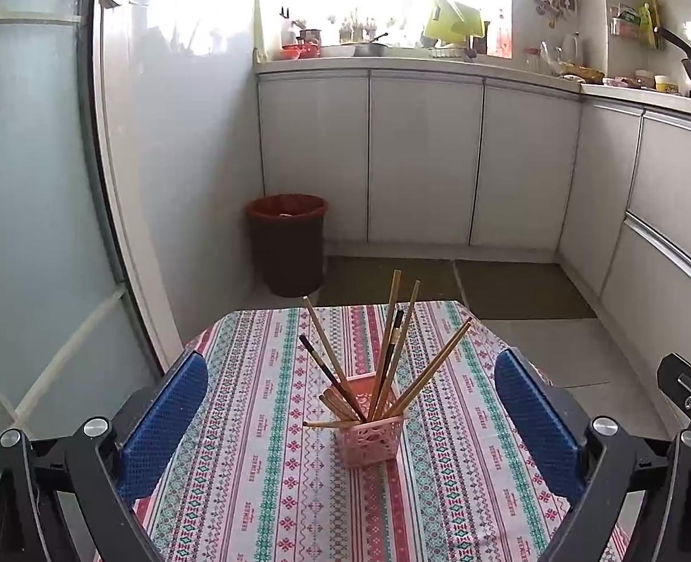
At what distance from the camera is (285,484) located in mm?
376

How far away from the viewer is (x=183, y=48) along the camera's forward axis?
607 mm

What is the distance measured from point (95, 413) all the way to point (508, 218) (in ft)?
4.409

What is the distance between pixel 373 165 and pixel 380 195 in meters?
0.110

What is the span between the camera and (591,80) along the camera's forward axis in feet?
3.270

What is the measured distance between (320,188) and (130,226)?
35.39 inches

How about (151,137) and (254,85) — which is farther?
(254,85)

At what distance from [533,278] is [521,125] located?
0.582 metres

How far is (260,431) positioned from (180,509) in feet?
0.523

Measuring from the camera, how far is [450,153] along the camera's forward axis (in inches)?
44.44

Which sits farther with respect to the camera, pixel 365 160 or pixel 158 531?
pixel 365 160

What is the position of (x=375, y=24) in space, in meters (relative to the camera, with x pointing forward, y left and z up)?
(1.368, -0.137, 1.216)

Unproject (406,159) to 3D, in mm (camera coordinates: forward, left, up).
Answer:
(1160, -209, 416)

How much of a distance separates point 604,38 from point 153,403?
71.56 inches

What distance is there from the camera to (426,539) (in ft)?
1.013

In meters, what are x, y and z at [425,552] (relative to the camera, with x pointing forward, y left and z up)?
(0.294, -0.084, -0.296)

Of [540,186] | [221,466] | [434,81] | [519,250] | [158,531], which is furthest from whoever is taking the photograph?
[519,250]

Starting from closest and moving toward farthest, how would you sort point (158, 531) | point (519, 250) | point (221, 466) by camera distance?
point (158, 531) < point (221, 466) < point (519, 250)

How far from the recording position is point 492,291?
1.184m

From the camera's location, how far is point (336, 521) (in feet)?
1.099

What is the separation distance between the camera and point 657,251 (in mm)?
650

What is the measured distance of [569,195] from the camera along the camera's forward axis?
1137mm

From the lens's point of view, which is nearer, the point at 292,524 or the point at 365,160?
the point at 292,524
